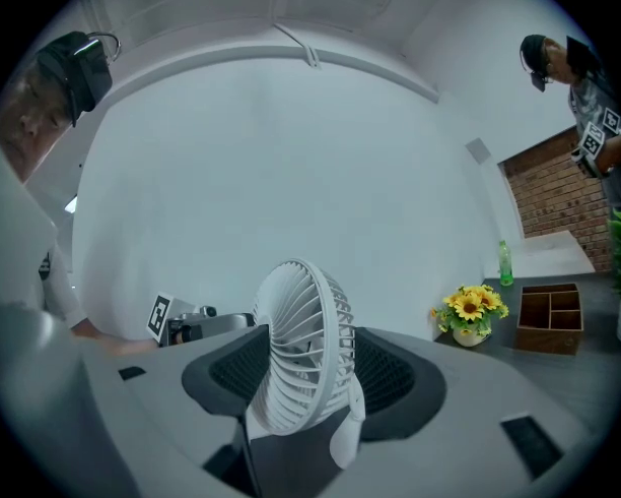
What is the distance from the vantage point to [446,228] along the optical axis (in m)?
0.58

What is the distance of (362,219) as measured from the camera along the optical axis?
44.5 cm

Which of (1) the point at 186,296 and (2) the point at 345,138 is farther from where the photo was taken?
(2) the point at 345,138

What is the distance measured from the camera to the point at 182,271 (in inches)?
11.44

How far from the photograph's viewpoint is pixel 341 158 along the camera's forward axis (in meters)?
0.47

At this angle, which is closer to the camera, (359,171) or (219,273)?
(219,273)

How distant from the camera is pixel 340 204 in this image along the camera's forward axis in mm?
431

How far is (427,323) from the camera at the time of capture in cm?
45.8

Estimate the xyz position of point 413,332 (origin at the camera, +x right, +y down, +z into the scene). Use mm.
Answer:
(352, 281, 435)

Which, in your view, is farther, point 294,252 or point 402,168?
point 402,168

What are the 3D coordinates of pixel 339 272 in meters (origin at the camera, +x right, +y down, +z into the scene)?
(0.075, 0.062, 0.395)

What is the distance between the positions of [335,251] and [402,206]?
0.33 meters

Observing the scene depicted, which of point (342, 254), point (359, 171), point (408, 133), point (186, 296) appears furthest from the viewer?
point (408, 133)

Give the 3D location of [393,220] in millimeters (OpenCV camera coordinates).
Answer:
(276, -97, 481)

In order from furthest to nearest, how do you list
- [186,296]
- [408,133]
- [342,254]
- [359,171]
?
1. [408,133]
2. [359,171]
3. [342,254]
4. [186,296]

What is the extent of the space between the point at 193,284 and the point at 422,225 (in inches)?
29.69

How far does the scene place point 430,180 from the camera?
23.79 inches

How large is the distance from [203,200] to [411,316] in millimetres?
701

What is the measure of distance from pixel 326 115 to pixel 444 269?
0.77 m

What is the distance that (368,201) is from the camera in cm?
46.4

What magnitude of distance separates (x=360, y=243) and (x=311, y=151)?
0.32 meters

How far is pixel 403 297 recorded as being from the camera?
443 mm

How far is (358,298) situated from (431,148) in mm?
955
